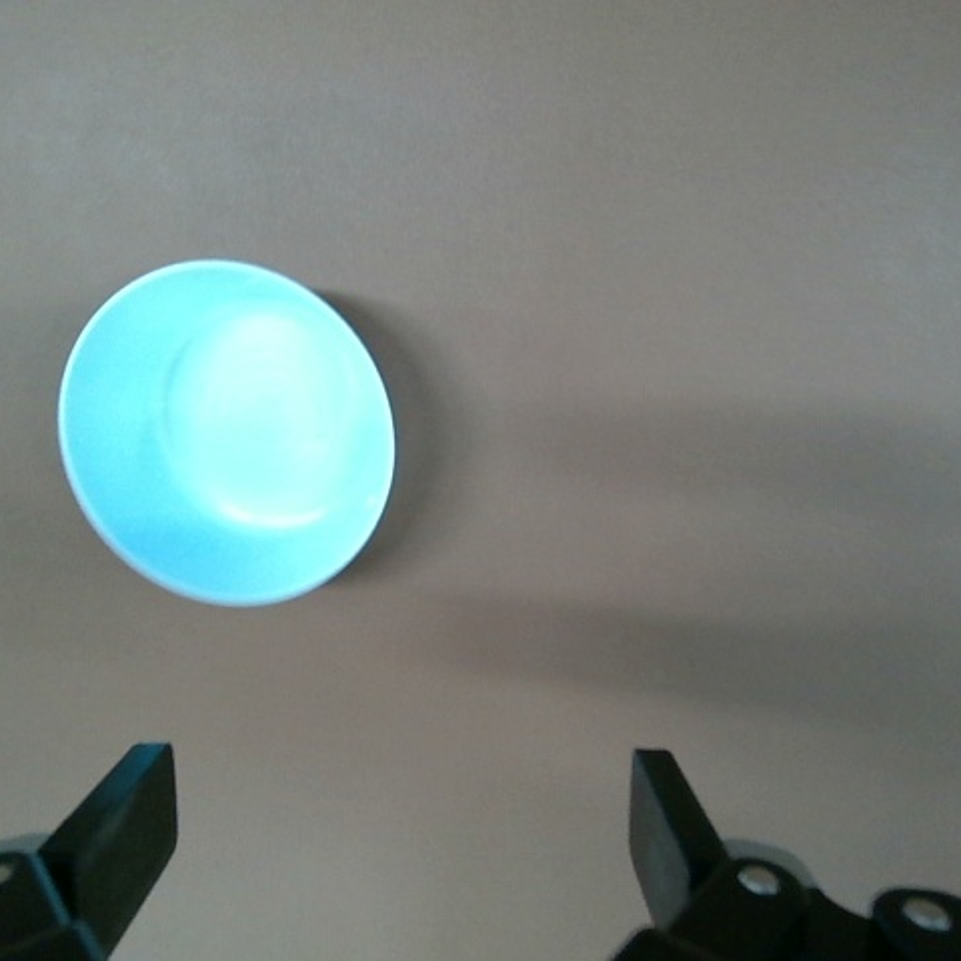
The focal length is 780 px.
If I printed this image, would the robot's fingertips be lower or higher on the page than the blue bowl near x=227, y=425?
Lower.
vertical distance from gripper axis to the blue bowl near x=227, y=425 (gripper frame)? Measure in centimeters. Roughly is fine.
Up: 7 centimeters.
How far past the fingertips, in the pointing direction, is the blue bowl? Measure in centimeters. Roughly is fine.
15 centimeters.
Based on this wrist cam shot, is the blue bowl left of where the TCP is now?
Yes.
